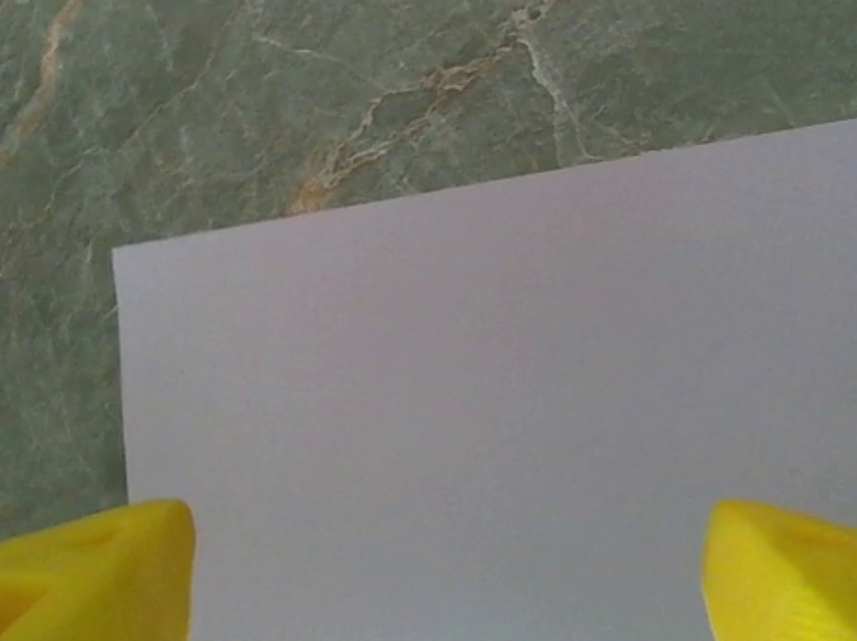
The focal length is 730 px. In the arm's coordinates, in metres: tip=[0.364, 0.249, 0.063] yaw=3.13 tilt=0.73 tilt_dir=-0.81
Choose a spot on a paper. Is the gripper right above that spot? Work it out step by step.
Paper: at (450, 420)
Spot straight below the gripper: (582, 465)
Offset right in the picture ≈ -0.028 m
Offset up in the picture ≈ 0.007 m
Picture right, in the arm's axes = (cos(yaw), sin(yaw)) = (cos(3.13), sin(3.13)) = (-1.000, 0.012)
Picture up, in the arm's axes = (-sin(yaw), cos(yaw)) = (-0.012, -1.000)
Move = offset right · picture right + offset up · picture up = -0.028 · (-1.000, 0.012) + 0.007 · (-0.012, -1.000) = (0.028, -0.007) m
Target = tip + move = (0.364, 0.249) + (0.028, -0.007) = (0.392, 0.242) m
Distance to move = √(0.028² + (-0.007)²) = 0.029 m
Lined up (within 0.02 m)? 0.029 ≥ 0.02, so no
